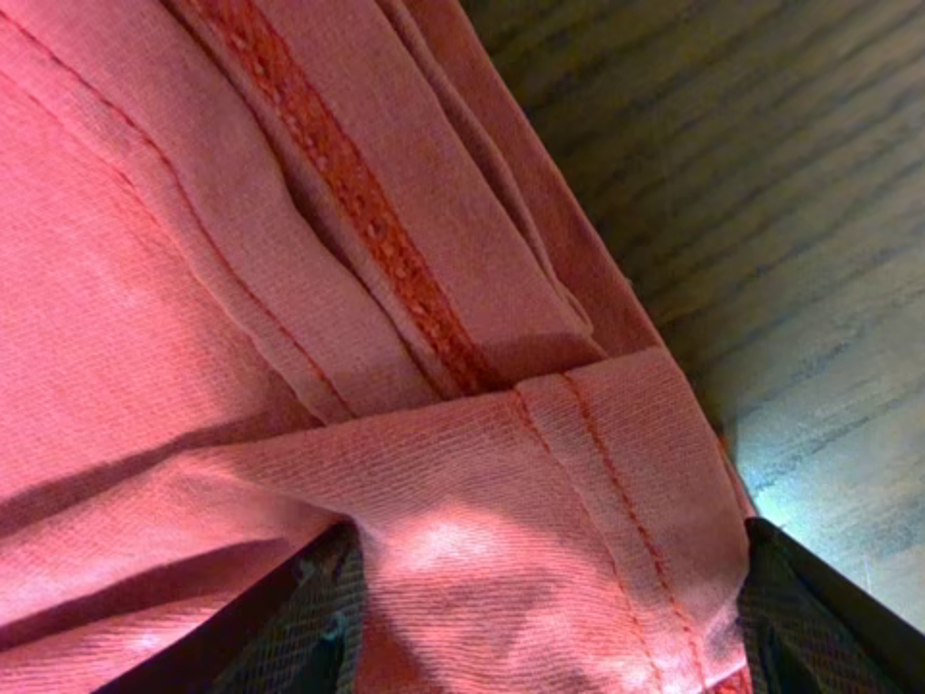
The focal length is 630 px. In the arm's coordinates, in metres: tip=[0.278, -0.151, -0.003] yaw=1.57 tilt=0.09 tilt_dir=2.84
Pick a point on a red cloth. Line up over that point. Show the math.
Red cloth: at (295, 324)
Going straight down, the gripper lands at: (544, 574)
Gap right in the image ≈ -0.034 m
Gap up in the image ≈ 0.038 m
Image right, in the arm's axes = (cos(yaw), sin(yaw)) = (cos(1.57), sin(1.57)) = (0.001, 1.000)
Image up, in the arm's axes = (-sin(yaw), cos(yaw)) = (-1.000, 0.001)
Move = gap right × image right + gap up × image up = -0.034 × (0.001, 1.000) + 0.038 × (-1.000, 0.001) = (-0.038, -0.034) m
Goal = tip + move = (0.278, -0.151) + (-0.038, -0.034) = (0.240, -0.185) m
Distance to move = √((-0.038)² + (-0.034)²) = 0.051 m
Lined up to begin with (within 0.02 m)? 0.051 ≥ 0.02, so no
